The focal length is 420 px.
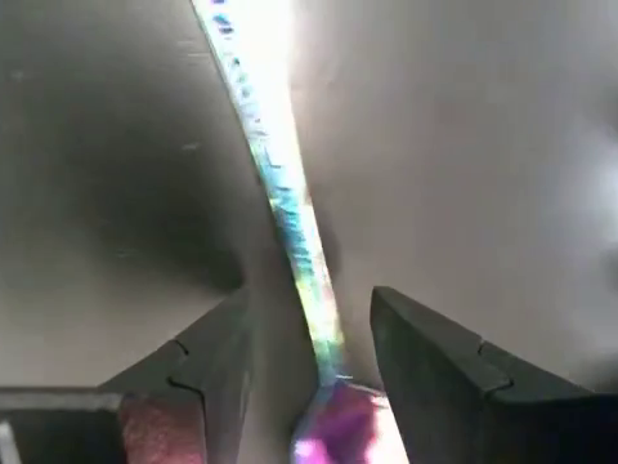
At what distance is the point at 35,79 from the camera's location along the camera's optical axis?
8.4 centimetres

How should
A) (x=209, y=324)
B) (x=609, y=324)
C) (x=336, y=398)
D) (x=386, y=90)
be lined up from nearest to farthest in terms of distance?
(x=209, y=324) → (x=386, y=90) → (x=336, y=398) → (x=609, y=324)

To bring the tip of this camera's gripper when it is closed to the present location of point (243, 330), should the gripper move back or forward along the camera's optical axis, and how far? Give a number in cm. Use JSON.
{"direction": "back", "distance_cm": 2.0}

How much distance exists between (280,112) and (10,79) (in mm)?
59

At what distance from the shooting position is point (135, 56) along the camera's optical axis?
8.9 centimetres

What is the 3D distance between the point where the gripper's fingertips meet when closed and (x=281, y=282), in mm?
13

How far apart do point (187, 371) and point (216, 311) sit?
0.084ft

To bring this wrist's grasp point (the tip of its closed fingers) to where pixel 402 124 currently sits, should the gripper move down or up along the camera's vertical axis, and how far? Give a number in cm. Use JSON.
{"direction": "up", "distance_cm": 4.7}

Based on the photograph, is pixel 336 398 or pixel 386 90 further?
pixel 336 398

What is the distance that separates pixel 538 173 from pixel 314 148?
74 mm

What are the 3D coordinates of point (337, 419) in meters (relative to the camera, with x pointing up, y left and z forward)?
(-0.057, -0.009, 0.128)

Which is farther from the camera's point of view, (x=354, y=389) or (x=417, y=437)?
(x=354, y=389)

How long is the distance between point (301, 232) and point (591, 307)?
119 millimetres

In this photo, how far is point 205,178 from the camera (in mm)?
102

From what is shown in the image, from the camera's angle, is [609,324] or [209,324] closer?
[209,324]

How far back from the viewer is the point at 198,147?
99 millimetres

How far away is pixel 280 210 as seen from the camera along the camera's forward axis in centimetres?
11.0

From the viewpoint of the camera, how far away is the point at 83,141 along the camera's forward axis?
0.298 feet

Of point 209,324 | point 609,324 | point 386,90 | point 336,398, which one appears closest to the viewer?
point 209,324

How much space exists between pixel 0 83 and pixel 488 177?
0.419 feet

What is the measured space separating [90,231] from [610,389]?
0.205 m

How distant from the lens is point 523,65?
0.396 ft

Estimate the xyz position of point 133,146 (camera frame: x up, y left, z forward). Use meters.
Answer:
(0.020, 0.041, 0.094)

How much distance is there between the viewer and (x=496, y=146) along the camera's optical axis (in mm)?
126

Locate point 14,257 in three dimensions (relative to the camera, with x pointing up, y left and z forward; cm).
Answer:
(-0.6, 7.0, 9.3)

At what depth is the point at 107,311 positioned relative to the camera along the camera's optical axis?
4.10 inches

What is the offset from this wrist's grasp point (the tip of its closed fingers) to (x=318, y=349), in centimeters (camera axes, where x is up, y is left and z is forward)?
(-1.7, -0.1, 1.7)
